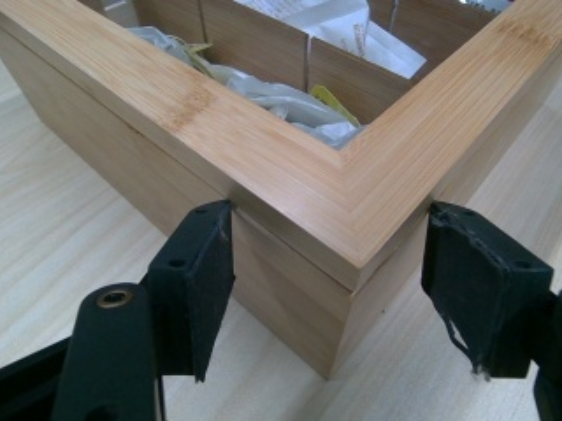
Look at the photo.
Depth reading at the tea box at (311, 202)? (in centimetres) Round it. 9
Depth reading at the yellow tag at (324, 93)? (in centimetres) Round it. 15
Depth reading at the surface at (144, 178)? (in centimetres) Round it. 15
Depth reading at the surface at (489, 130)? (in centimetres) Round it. 10
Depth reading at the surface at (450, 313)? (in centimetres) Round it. 8
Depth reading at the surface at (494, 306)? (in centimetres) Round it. 7
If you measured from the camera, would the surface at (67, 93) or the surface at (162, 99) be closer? surface at (162, 99)
